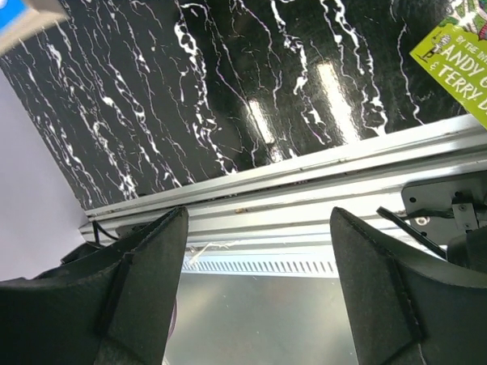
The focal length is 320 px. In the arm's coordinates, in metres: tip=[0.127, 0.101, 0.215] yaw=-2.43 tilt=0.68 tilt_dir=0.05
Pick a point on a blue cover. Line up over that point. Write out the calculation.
Blue cover: at (14, 6)
Going straight down, the gripper lands at: (375, 110)
Offset right in the picture: about -0.250 m
Offset up in the picture: about 0.091 m
Picture right, in the arm's axes = (cos(yaw), sin(yaw)) = (cos(-2.43), sin(-2.43)) = (-0.757, -0.653)
Picture up, in the arm's axes = (-sin(yaw), cos(yaw)) = (0.653, -0.757)
Move = offset right * picture right + offset up * picture up = -0.250 * (-0.757, -0.653) + 0.091 * (0.653, -0.757) = (0.249, 0.094) m
Goal = tip + move = (0.127, 0.101) + (0.249, 0.094) = (0.376, 0.195) m
Distance to move = sqrt(0.249^2 + 0.094^2) = 0.266 m
Lined up before moving (within 0.02 m)? 0.266 >= 0.02, so no
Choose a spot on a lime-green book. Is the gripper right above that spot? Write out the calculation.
Lime-green book: at (470, 53)
Going straight down, the gripper lands at: (375, 110)
Offset right in the picture: about 0.066 m
Offset up in the picture: about 0.058 m
Picture right, in the arm's axes = (cos(yaw), sin(yaw)) = (cos(-2.43), sin(-2.43)) = (-0.757, -0.653)
Picture up, in the arm's axes = (-sin(yaw), cos(yaw)) = (0.653, -0.757)
Move = offset right * picture right + offset up * picture up = 0.066 * (-0.757, -0.653) + 0.058 * (0.653, -0.757) = (-0.012, -0.087) m
Goal = tip + move = (0.127, 0.101) + (-0.012, -0.087) = (0.115, 0.014) m
Distance to move = sqrt((-0.012)^2 + (-0.087)^2) = 0.088 m
Lined up (within 0.02 m)? 0.088 >= 0.02, so no
